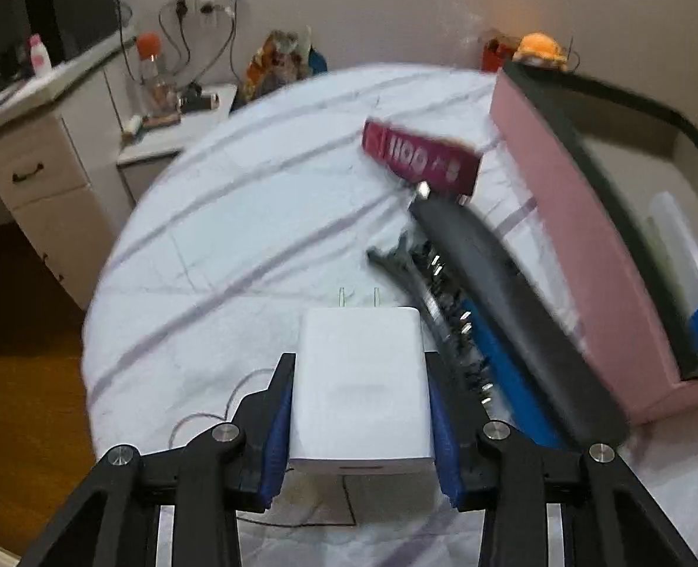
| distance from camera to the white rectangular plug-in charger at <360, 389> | 10.0cm |
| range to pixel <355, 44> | 97.5cm |
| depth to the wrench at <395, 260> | 16.9cm |
